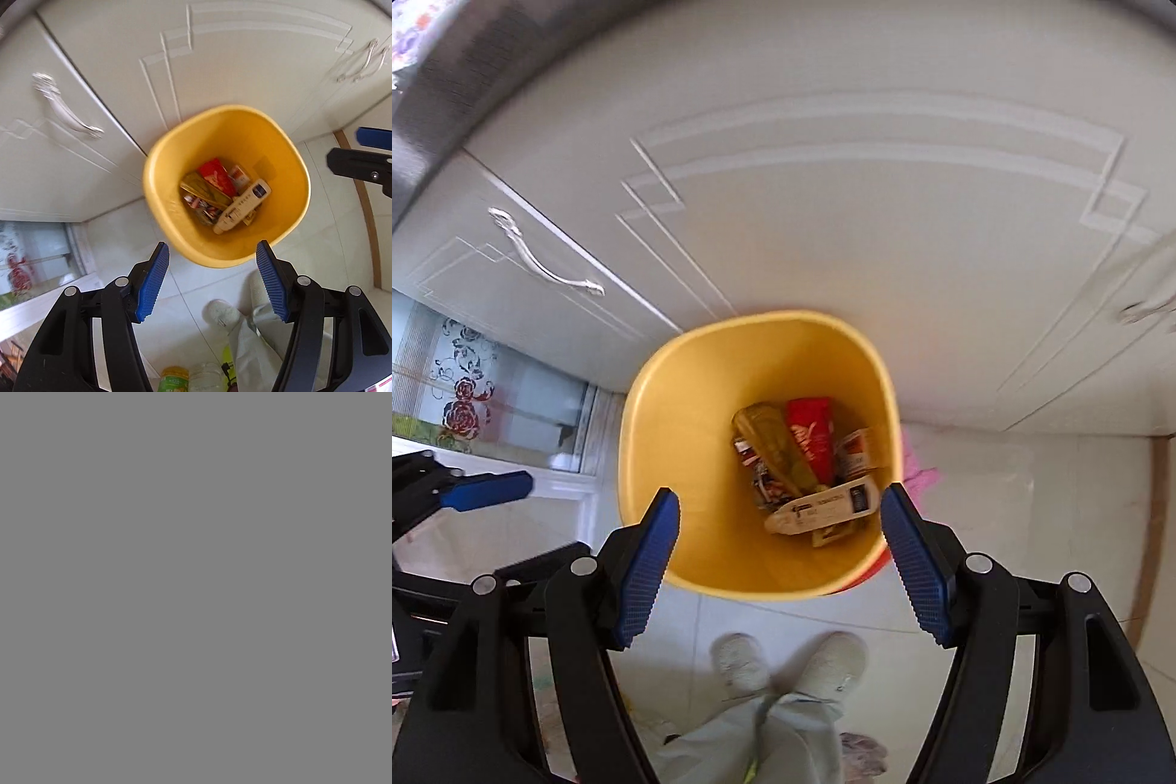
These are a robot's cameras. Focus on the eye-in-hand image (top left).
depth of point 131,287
0.075 m
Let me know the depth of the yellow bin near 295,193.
0.260 m
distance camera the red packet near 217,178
0.426 m
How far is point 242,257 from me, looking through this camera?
0.221 m
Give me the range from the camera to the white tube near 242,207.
0.398 m
